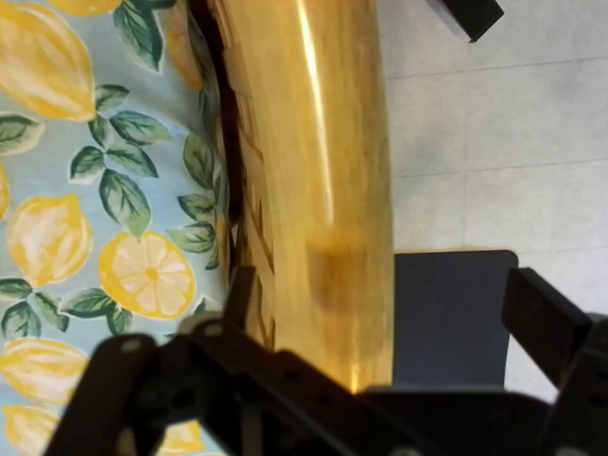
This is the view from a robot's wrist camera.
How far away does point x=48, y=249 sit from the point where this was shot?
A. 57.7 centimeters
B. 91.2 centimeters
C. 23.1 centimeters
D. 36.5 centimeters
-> D
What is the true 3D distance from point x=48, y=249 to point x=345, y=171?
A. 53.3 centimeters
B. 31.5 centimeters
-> B
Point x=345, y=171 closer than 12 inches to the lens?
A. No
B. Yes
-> B
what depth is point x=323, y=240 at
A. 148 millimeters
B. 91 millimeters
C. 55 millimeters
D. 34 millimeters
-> A
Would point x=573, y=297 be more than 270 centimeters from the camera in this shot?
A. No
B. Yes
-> A
